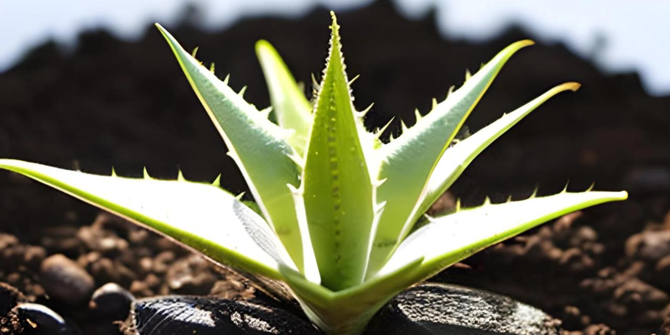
- What's the 3D distance the aloe leaf at (337,181) to the curved leaf at (483,229)? I need it in centimetres. Roughly is fine.
- About 6 centimetres.
- I'm curious how long the aloe leaf at (337,181) is. I need it in centimetres. Roughly is fine.
- About 10 centimetres.
